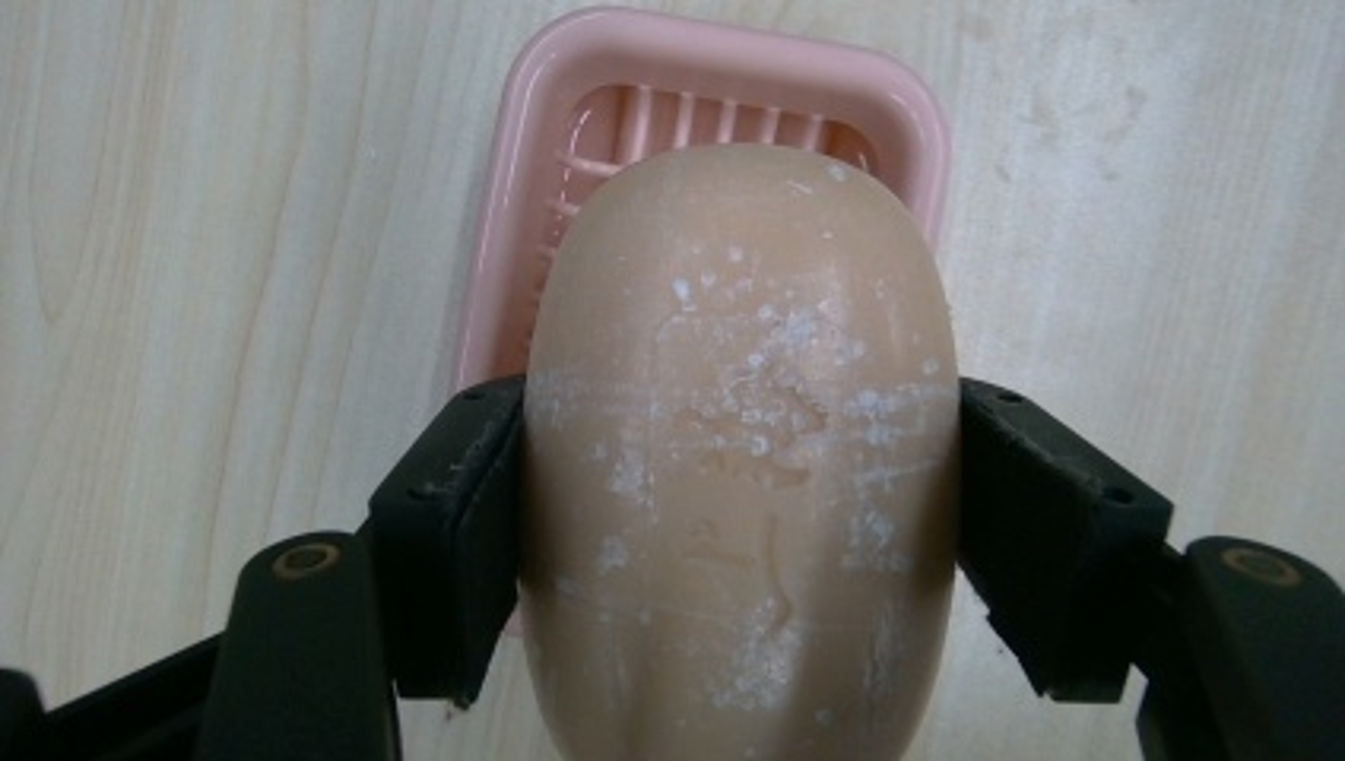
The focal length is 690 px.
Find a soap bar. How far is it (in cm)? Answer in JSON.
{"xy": [740, 407], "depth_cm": 7.4}
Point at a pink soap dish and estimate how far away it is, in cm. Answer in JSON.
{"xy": [636, 84], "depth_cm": 13.9}
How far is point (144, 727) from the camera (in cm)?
6.0
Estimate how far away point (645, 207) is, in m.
0.081
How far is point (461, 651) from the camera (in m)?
0.070
